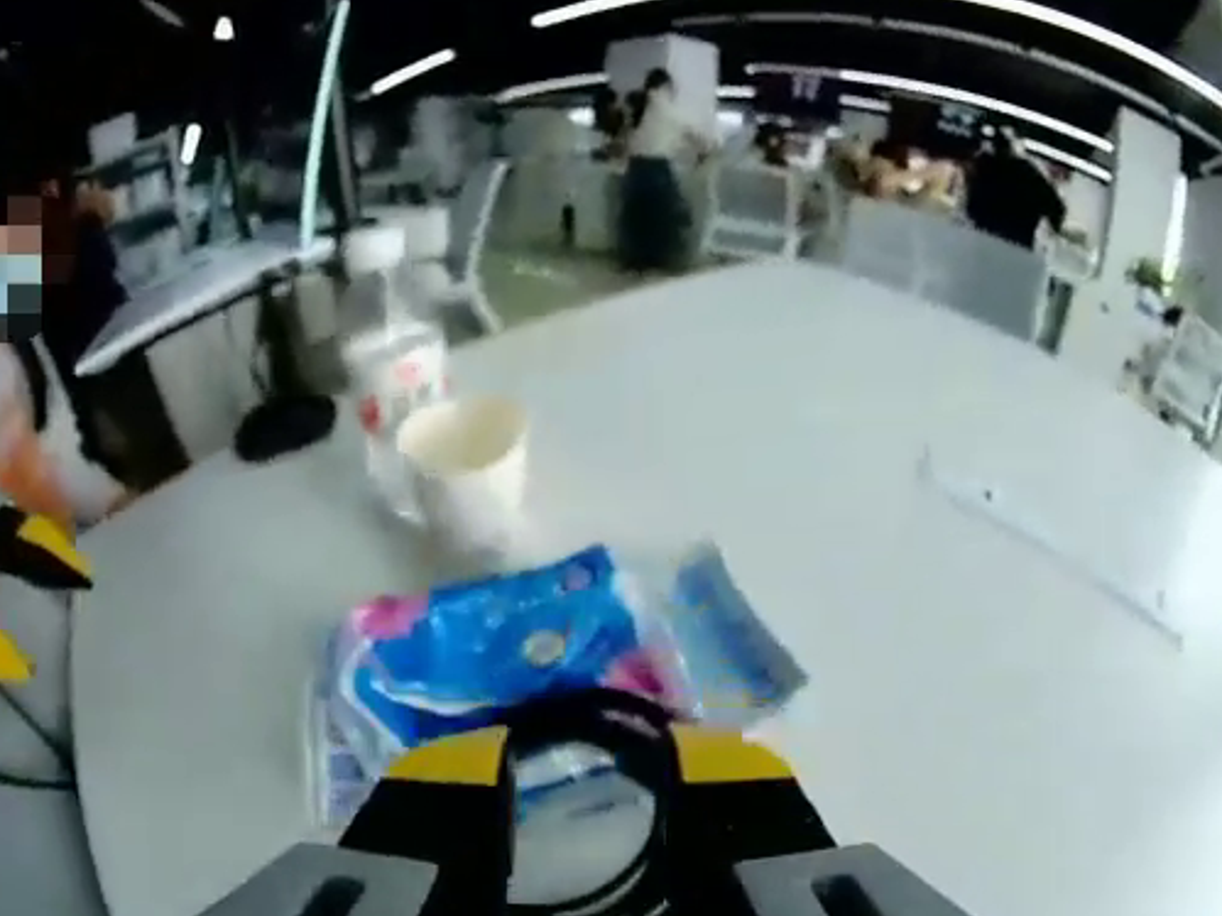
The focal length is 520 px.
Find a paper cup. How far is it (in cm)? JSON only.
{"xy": [461, 444], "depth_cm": 26.9}
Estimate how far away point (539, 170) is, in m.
3.58
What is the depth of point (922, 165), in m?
1.48
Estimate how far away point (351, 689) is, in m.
0.18
